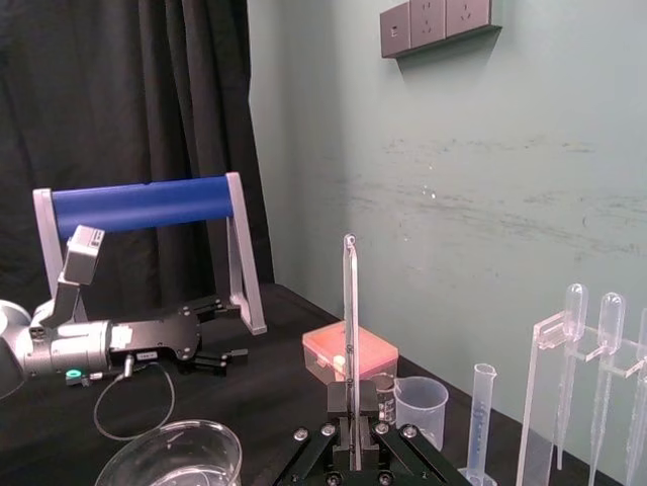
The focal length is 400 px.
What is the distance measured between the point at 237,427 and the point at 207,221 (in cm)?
68.5

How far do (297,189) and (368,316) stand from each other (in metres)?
0.488

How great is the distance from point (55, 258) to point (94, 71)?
31.68 inches

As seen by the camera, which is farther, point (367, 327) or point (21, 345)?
point (367, 327)

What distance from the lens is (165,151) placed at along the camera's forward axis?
1094 mm

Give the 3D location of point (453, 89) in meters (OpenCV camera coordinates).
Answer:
(0.239, -0.303, 0.751)

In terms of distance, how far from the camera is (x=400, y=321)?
1.027 m

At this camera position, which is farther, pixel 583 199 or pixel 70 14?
pixel 70 14

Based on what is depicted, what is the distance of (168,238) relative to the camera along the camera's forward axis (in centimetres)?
114.2

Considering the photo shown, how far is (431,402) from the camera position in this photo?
0.436 metres

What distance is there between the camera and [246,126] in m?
1.001

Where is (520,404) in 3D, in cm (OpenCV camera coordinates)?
(37.6, 30.3, 77.2)

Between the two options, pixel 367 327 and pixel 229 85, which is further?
pixel 367 327

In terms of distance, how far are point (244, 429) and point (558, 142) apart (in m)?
0.611

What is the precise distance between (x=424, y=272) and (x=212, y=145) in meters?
0.594

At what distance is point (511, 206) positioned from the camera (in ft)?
2.295

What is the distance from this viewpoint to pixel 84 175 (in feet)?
3.836

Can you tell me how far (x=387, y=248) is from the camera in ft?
3.321

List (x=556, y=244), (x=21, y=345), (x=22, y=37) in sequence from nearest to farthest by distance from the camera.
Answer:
(x=21, y=345) → (x=556, y=244) → (x=22, y=37)

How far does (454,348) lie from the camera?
888mm

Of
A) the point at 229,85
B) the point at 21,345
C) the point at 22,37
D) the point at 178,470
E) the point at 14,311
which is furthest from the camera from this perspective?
the point at 22,37

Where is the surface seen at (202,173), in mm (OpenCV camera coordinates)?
(-315, -191, 1003)

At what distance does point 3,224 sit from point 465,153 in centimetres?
126.5
